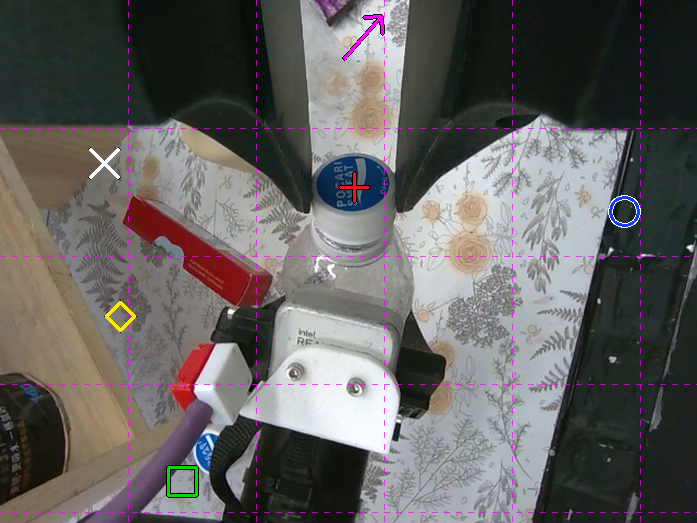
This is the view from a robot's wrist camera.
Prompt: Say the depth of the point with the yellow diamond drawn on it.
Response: ~0.578 m.

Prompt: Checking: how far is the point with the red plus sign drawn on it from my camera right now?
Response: ~0.137 m.

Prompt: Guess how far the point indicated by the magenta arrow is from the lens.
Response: ~0.071 m.

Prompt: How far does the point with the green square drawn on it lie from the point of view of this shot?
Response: ~0.544 m.

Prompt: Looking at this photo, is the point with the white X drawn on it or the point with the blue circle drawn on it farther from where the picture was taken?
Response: The point with the white X drawn on it.

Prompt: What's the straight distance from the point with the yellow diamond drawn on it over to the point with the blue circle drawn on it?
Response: ~0.601 m.

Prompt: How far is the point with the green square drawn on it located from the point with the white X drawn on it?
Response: ~0.435 m.

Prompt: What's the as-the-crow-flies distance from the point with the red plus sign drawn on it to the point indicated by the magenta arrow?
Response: ~0.068 m.

